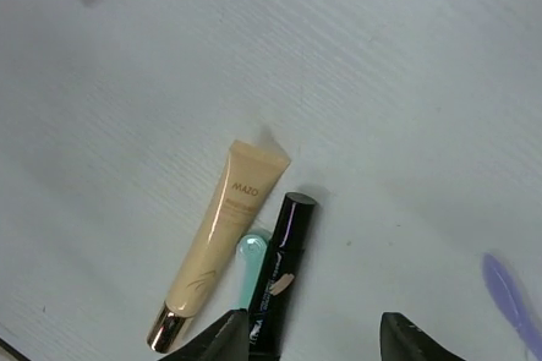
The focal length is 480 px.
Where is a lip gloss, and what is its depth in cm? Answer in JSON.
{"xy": [280, 268], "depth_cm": 23.1}
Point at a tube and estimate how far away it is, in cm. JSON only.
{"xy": [252, 169], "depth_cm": 22.5}
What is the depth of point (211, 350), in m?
0.108
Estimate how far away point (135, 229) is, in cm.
25.9
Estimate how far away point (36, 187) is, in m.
0.263
